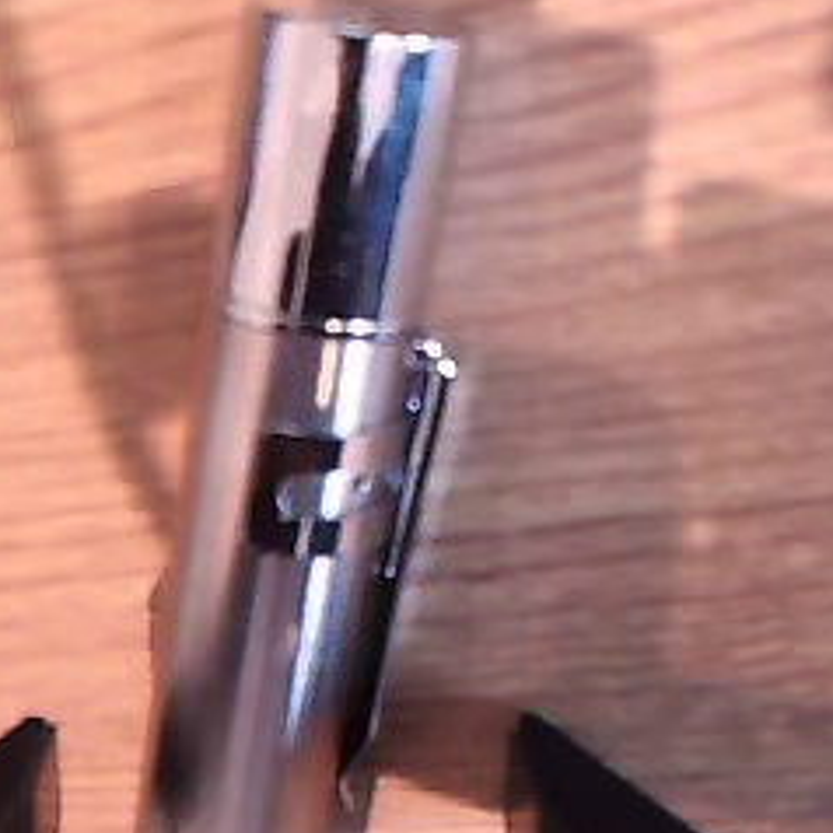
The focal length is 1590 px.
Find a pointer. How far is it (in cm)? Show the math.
Location: (288, 603)
Opposite edges: (158, 602), (392, 643)
Apparent size = sqrt((392 - 158)^2 + (643 - 602)^2) = 238 px
Physical size: about 2.0 cm
Distance = focal length * physical size / apparent size = 1590 * 2.0 / 238 = 13.4 cm
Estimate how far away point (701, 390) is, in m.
0.121
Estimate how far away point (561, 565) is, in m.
0.129
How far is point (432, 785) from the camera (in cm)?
14.0
